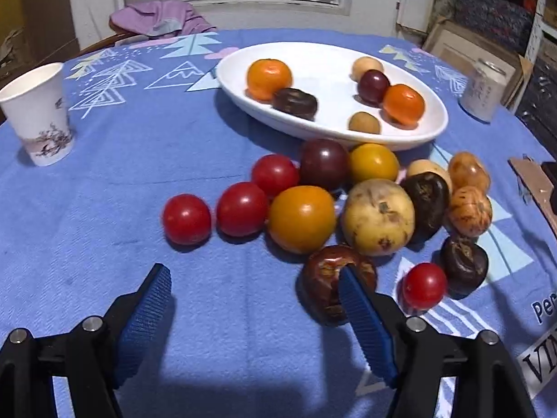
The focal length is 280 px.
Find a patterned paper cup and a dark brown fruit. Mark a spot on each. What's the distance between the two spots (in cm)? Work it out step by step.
Patterned paper cup: pixel (32, 102), depth ≈ 16.8 cm
Dark brown fruit: pixel (324, 159), depth ≈ 17.3 cm
Offset in the image plane ≈ 23.7 cm
Depth offset = 17.3 - 16.8 = 0.5 cm
Total distance = √(offset in the image plane² + depth offset²) = √(23.7² + 0.5²) = 23.7 cm
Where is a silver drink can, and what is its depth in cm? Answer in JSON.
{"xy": [481, 98], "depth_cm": 29.1}
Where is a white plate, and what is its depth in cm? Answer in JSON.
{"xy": [320, 67], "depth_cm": 34.7}
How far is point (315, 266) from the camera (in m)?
0.135
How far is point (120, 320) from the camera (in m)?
0.075
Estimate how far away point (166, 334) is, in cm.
12.5
